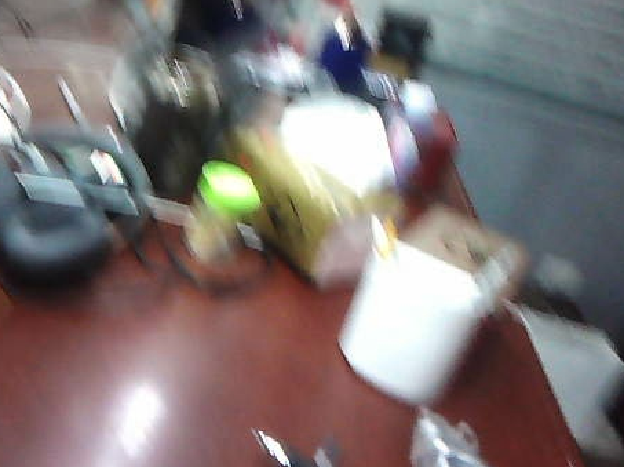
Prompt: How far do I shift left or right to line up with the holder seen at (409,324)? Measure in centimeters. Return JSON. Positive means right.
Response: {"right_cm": 14}

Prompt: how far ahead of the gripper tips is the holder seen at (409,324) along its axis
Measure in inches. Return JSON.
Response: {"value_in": 12}

